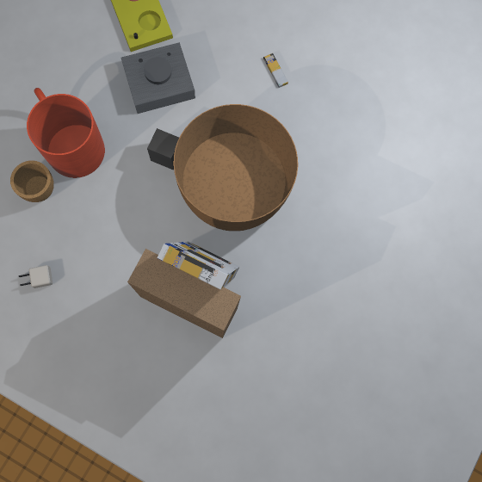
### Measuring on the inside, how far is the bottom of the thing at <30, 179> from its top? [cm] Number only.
4

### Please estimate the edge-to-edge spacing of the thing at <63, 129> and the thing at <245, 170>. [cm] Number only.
11

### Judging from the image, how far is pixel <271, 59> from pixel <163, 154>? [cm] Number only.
24

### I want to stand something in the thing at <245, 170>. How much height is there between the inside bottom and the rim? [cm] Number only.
8

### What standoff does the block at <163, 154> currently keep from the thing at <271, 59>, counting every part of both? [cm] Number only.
18

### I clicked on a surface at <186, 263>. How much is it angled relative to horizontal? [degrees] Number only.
15

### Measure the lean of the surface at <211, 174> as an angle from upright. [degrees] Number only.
90

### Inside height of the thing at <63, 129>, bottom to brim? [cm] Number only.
10

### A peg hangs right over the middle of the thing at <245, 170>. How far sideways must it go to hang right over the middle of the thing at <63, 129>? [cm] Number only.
24

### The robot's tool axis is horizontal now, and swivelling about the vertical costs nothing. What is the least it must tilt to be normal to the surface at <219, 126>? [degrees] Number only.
8

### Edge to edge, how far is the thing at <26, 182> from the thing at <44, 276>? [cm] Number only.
9

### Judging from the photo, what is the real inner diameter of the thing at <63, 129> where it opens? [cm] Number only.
8

